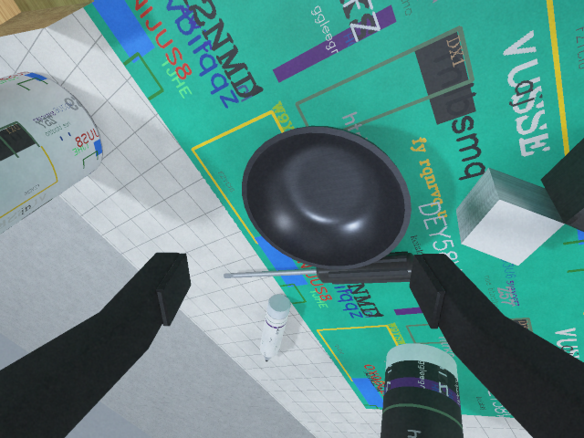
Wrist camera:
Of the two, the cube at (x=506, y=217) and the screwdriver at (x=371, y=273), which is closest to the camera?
Between the cube at (x=506, y=217) and the screwdriver at (x=371, y=273), the one that comes first in depth is the cube.
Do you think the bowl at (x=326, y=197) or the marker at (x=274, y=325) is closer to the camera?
Of the bowl at (x=326, y=197) and the marker at (x=274, y=325), nearest the camera position is the bowl.
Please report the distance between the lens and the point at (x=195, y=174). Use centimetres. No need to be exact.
Looking through the camera, the point at (x=195, y=174) is about 23 cm away.
